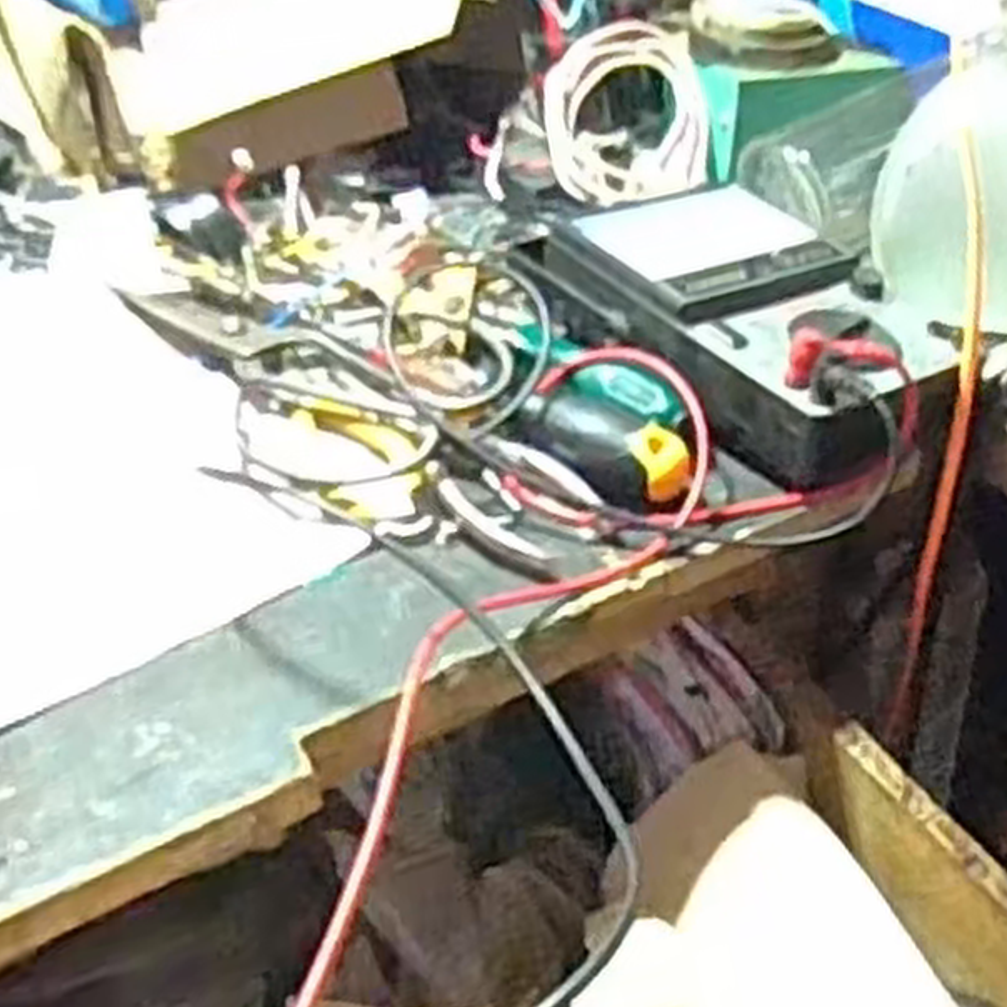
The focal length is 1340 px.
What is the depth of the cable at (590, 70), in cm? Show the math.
Edges: (622, 20), (622, 204)
Actual span ≈ 9.7 cm
Span in the image = 204 - 20 = 184 px
Distance from the camera = focal length * actual span / span in the image = 1340 * 9.7 / 184 = 70.6 cm
